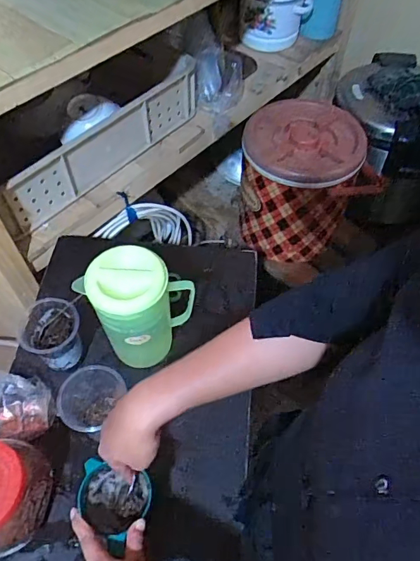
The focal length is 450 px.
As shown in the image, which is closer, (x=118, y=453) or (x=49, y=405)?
(x=118, y=453)

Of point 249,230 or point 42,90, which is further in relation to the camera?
point 249,230

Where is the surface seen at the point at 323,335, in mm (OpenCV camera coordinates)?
(113, 55, 449)

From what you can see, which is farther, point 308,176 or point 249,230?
point 249,230

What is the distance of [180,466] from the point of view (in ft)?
2.147

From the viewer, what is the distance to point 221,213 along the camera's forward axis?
154.0 centimetres

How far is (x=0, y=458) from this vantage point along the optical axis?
53.9 centimetres

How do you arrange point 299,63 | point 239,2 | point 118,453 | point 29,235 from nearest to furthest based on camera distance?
point 118,453 < point 29,235 < point 239,2 < point 299,63

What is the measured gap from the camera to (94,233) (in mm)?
1019

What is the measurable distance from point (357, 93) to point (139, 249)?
907 millimetres

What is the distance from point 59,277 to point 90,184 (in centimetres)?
21.3

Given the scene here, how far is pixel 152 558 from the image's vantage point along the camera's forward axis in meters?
0.592

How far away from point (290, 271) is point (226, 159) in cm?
62.8

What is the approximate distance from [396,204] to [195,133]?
1.921ft

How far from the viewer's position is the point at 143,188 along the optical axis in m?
1.056

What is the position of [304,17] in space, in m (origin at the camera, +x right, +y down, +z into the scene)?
(0.264, -0.733, 1.253)

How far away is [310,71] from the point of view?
1.374m

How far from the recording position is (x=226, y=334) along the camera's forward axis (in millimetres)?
474

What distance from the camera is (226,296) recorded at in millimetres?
848

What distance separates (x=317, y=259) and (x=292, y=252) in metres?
0.093

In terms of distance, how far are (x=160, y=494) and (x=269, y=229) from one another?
0.662m

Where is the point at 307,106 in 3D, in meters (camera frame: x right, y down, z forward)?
(0.231, -0.412, 1.062)

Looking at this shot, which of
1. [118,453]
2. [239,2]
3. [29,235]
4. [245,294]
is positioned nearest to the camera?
[118,453]
